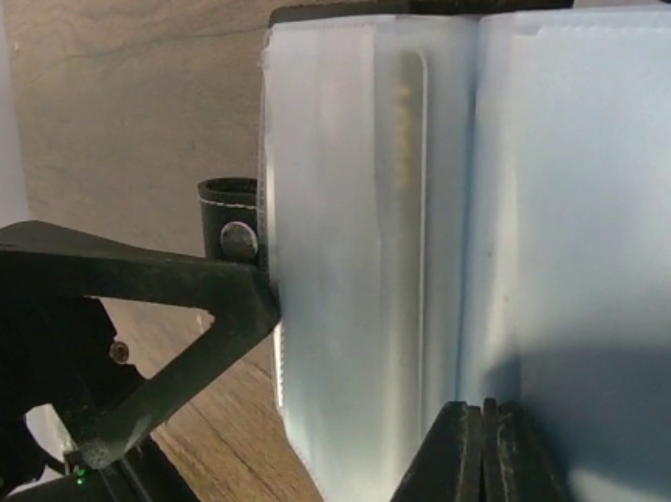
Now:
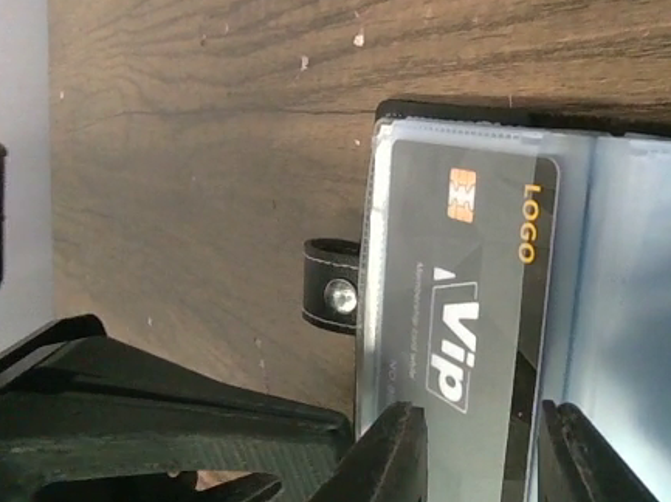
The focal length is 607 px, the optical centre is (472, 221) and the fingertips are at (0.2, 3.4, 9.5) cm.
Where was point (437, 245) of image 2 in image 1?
[320, 172]
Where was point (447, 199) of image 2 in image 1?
[324, 117]
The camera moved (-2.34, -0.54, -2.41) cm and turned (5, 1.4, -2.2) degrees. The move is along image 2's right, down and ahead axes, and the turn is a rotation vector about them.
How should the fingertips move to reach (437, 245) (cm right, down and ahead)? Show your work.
In image 1: (320, 172)
Lens distortion: small
With the camera's turn undone = (320, 172) rotated by (-5, -1.4, 2.2) degrees = (306, 219)
Disparity in x = 306 - 437 = -131 px
Pixels from centre = 306 - 472 = -166 px
Depth = (focal length * move right - pixels from centre * move ahead) / disparity = (607 * (-2.34) - (-166) * (-2.41)) / (-131) = (-1420.38 - 400.06) / (-131) = -1820.44 / (-131) = 13.9 cm
Right of the camera = (x - centre x) * depth / focal length = (437 - 472) * 13.9 / 607 = -0.8 cm
Down from the camera = (y - centre y) * depth / focal length = (245 - 221) * 13.9 / 607 = 0.5 cm
From the fingertips = (right, down, depth) - fingertips = (-0.8, 0.5, 13.9) - (0.2, 3.4, 9.5) = (-1.0, -2.9, 4.4) cm
If I closed now, would that point be between the fingertips? no
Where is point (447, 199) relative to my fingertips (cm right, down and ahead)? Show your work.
In image 1: (324, 117)
Lens distortion: small
With the camera's turn undone = (324, 117) rotated by (-5, -1.4, 2.2) degrees = (313, 165)
Disparity in x = 313 - 447 = -134 px
Pixels from centre = 313 - 472 = -159 px
Depth = (focal length * move right - pixels from centre * move ahead) / disparity = (607 * (-2.34) - (-159) * (-2.41)) / (-134) = (-1420.38 - 383.19) / (-134) = -1803.57 / (-134) = 13.5 cm
Right of the camera = (x - centre x) * depth / focal length = (447 - 472) * 13.5 / 607 = -0.6 cm
Down from the camera = (y - centre y) * depth / focal length = (199 - 221) * 13.5 / 607 = -0.5 cm
From the fingertips = (right, down, depth) - fingertips = (-0.6, -0.5, 13.5) - (0.2, 3.4, 9.5) = (-0.8, -3.9, 4.0) cm
If I closed now, would that point be between the fingertips? no
